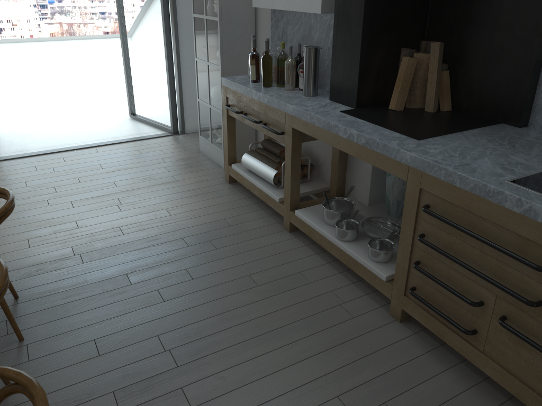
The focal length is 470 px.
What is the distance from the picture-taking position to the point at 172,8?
5.16 m

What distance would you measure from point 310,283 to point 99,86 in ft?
22.2

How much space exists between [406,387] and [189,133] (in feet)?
14.0

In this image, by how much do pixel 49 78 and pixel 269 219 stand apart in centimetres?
648

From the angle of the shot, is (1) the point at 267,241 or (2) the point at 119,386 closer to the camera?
(2) the point at 119,386

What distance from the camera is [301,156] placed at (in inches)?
151

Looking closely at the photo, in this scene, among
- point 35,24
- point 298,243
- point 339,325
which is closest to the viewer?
point 339,325

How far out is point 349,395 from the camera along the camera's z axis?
2.13 m

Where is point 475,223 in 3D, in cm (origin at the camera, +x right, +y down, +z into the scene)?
(88, 15, 202)

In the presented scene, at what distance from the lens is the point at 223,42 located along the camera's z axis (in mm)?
4211

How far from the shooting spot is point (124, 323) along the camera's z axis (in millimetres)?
2561

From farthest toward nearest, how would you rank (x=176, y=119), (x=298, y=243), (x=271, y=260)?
(x=176, y=119) > (x=298, y=243) > (x=271, y=260)

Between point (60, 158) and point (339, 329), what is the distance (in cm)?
369

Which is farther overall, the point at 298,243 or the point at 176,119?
the point at 176,119

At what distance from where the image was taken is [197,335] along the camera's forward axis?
2477mm

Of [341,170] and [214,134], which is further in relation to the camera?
[214,134]

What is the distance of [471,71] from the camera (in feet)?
9.39

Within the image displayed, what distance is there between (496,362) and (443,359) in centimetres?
31

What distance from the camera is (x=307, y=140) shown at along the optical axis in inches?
133

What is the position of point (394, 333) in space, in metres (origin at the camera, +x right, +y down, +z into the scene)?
(0.66, 0.77, 2.51)

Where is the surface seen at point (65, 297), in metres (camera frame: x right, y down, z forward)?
(-1.21, 0.64, 2.77)

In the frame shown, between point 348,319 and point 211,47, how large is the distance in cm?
1942

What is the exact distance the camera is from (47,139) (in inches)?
218
